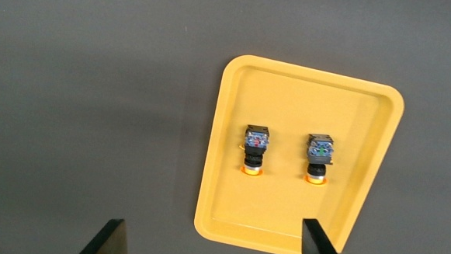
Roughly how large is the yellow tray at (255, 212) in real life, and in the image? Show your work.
Physical span ≈ 26.5 cm
Edge pixels: (209, 142), (373, 179)
Span in pixels = sqrt((373 - 209)^2 + (179 - 142)^2) = 168 px
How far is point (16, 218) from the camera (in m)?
0.59
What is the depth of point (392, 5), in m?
0.41
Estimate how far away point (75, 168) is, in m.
0.54
